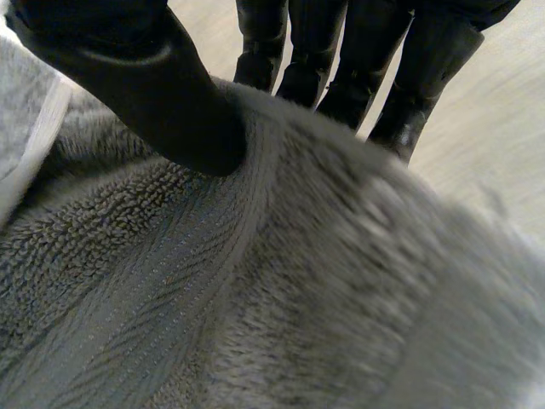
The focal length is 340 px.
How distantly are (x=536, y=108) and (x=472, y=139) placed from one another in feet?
0.29

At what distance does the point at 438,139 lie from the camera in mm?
490

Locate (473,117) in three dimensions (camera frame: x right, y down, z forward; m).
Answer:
(0.293, -0.122, 0.478)

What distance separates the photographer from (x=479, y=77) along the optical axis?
47.5cm

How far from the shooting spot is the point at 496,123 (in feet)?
1.54

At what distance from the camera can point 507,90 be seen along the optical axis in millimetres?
466

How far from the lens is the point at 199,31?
1.987ft

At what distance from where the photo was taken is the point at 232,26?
58.6 cm

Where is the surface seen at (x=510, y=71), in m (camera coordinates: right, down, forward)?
(0.337, -0.182, 0.464)

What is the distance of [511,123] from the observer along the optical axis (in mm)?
464

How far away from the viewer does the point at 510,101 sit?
1.524 ft

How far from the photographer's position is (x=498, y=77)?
46.8cm

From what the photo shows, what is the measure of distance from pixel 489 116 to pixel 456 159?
7.4 cm

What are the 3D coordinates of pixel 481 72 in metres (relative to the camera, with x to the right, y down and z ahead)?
(0.303, -0.184, 0.474)
